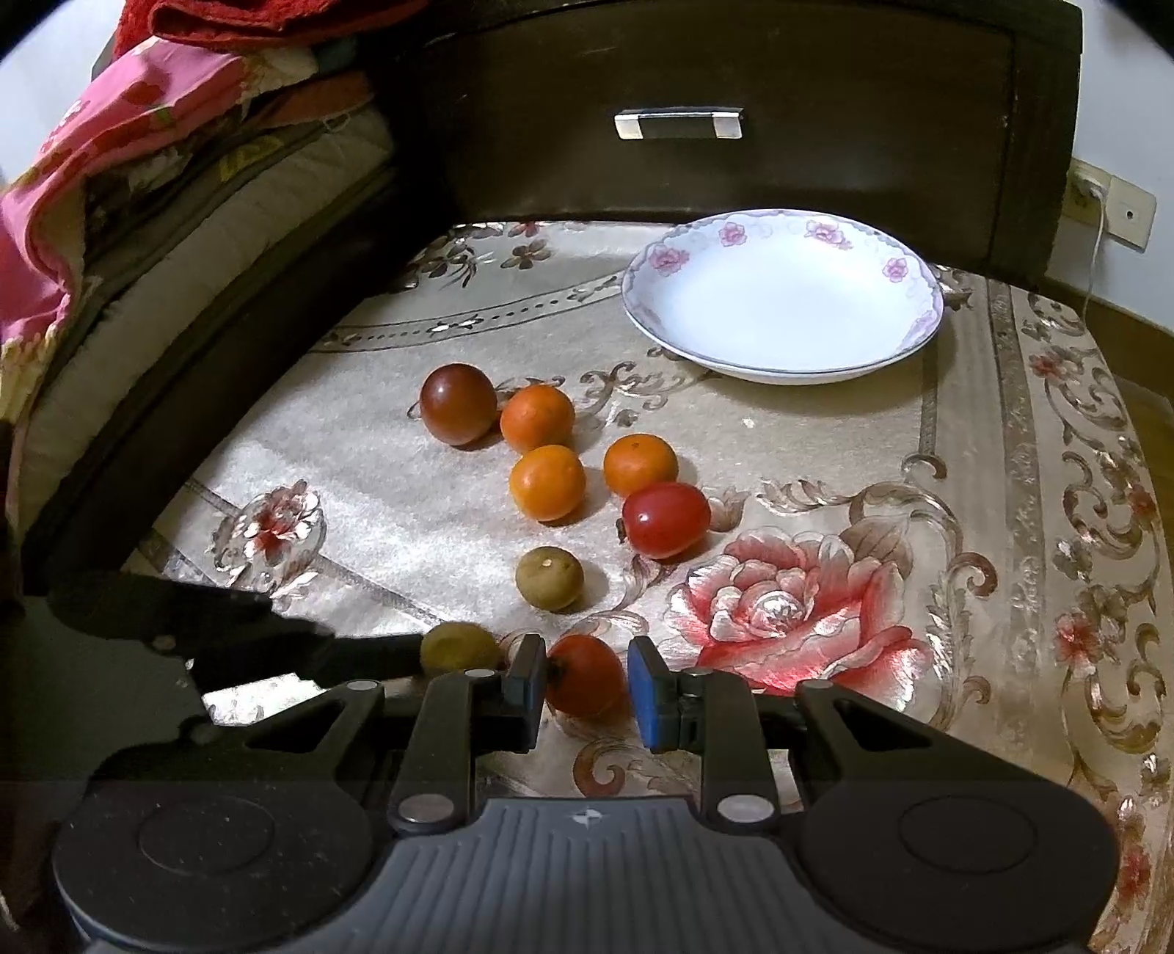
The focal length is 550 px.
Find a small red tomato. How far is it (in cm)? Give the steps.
Pixel: (666, 518)
Endpoints: (626, 536), (707, 500)
Apparent size = sqrt((707 - 626)^2 + (536 - 500)^2) = 89 px
True size ≈ 3.3 cm
Distance = focal length * true size / apparent size = 550 * 3.3 / 89 = 20.4 cm
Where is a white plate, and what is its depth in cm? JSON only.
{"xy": [772, 296], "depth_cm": 29.2}
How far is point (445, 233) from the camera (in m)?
0.451
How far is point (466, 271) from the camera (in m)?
0.403
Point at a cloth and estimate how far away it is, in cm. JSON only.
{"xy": [963, 498], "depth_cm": 19.3}
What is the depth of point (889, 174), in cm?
26.3
